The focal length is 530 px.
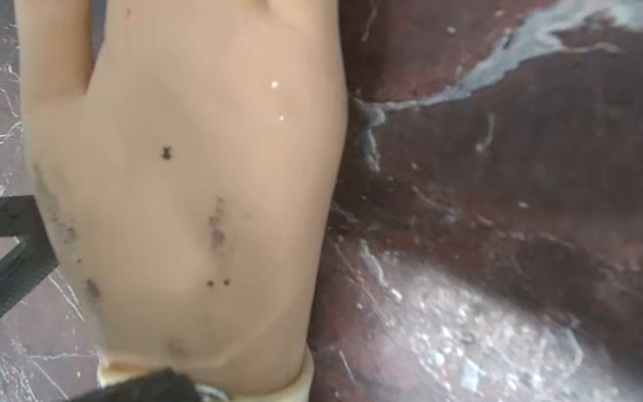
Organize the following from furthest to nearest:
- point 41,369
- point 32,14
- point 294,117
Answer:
point 41,369 → point 32,14 → point 294,117

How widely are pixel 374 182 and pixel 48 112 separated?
8.0 centimetres

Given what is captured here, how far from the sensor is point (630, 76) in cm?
9.4

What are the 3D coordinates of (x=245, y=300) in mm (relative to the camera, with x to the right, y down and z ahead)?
(-16, 18, 108)

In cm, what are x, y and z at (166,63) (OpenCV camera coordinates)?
(-3.3, -2.7, 10.8)

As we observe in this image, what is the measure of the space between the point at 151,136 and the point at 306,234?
0.039 meters

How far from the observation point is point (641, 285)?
0.337ft

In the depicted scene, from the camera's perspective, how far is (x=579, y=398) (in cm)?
11.5

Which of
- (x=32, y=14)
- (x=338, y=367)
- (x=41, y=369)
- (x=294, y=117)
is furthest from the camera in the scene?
(x=41, y=369)

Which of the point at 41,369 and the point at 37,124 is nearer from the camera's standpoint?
the point at 37,124

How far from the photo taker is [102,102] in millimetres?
116

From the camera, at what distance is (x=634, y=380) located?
108 millimetres

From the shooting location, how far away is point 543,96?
0.102 m

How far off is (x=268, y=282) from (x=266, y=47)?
1.70 inches

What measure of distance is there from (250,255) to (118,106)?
0.144ft

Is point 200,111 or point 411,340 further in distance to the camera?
point 411,340

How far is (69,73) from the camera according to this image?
122 millimetres

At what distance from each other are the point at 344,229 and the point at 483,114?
0.144ft

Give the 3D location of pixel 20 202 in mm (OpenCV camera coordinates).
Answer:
(-86, 0, 144)

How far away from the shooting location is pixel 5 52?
20.6 centimetres

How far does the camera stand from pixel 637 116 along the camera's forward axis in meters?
0.095
